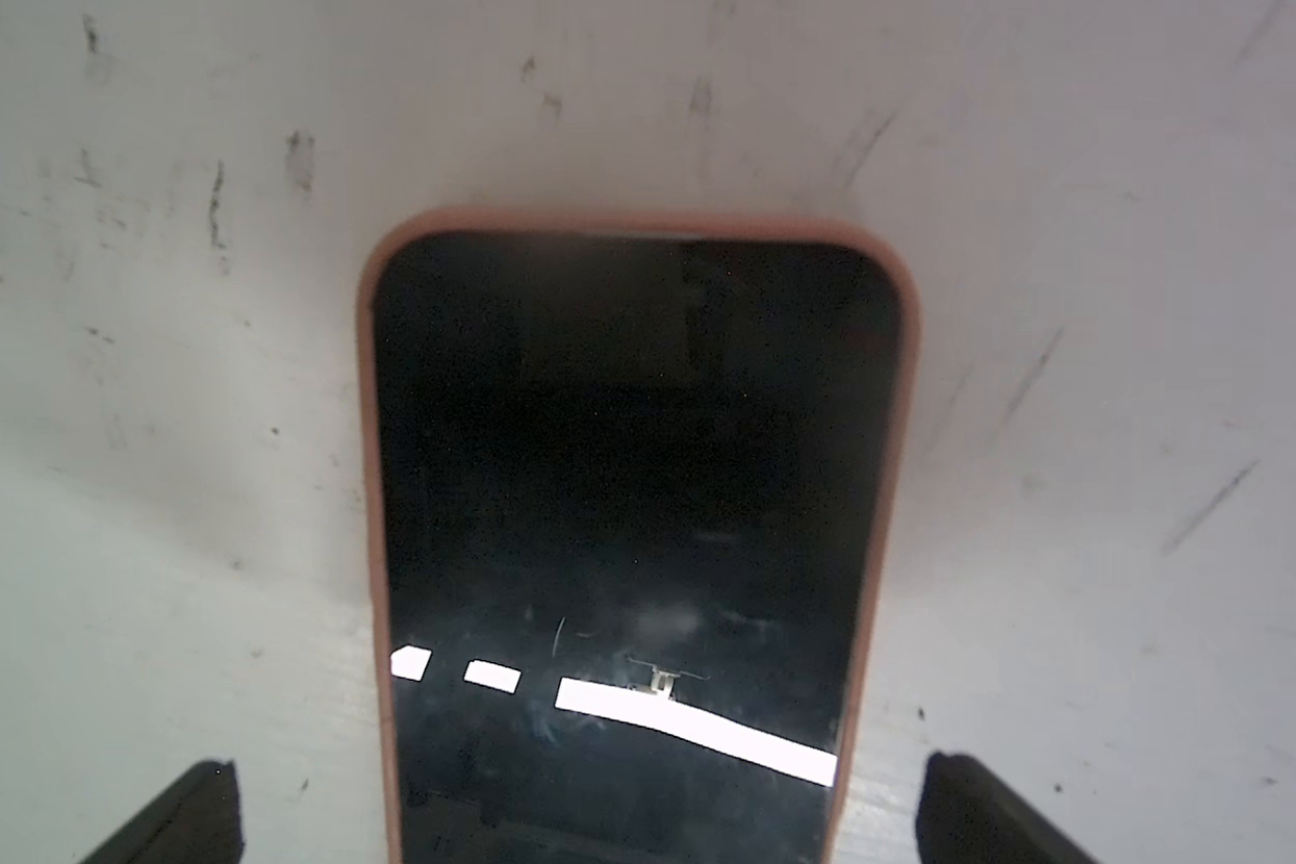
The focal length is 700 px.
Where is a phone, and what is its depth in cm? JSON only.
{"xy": [636, 388], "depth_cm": 9.4}
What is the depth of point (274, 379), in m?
0.106
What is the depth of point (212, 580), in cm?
11.5
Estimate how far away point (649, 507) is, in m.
0.099
